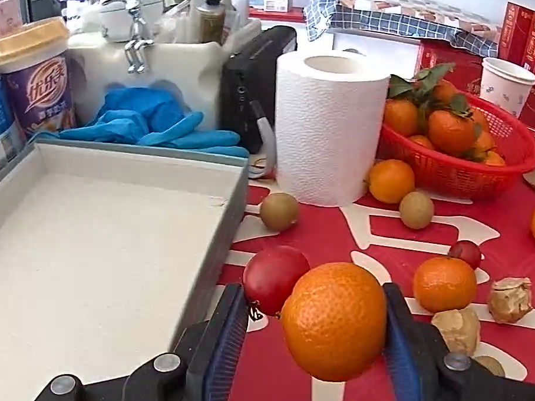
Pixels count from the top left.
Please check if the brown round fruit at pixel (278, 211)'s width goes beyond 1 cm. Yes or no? yes
